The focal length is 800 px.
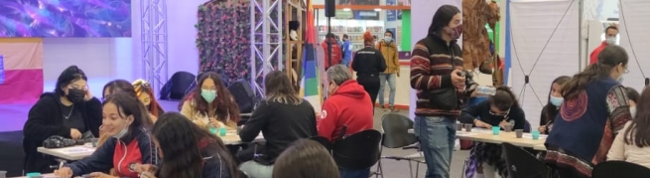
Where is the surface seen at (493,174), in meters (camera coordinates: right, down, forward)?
(1.18, 0.60, 5.58)

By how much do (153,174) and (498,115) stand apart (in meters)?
3.22

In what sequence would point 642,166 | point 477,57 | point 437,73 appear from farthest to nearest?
point 477,57 > point 437,73 > point 642,166

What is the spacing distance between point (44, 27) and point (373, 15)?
23.8ft

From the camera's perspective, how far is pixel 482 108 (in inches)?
236

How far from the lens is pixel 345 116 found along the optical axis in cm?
524

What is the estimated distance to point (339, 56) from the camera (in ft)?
42.0

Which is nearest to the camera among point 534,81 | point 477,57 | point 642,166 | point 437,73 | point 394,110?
point 642,166

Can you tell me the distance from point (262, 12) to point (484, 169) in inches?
182

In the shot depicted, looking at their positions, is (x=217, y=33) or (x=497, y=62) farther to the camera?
(x=217, y=33)

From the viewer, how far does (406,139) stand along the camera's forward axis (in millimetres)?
6277

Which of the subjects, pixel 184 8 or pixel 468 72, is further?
pixel 184 8

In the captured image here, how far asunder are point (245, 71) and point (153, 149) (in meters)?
6.59

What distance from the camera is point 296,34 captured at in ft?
33.9

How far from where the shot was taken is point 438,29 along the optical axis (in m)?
4.71

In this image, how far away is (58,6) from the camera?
987 cm

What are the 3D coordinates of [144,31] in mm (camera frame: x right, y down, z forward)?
(-2447, -780, 10777)

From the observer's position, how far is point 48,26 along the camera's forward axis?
9804mm

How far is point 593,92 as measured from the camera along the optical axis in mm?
4108

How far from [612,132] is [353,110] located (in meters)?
1.75

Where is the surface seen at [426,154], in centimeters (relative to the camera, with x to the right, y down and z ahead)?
(62, 40, 489)

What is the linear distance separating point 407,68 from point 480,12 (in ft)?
23.7

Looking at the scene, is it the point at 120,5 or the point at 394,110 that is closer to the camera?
the point at 120,5
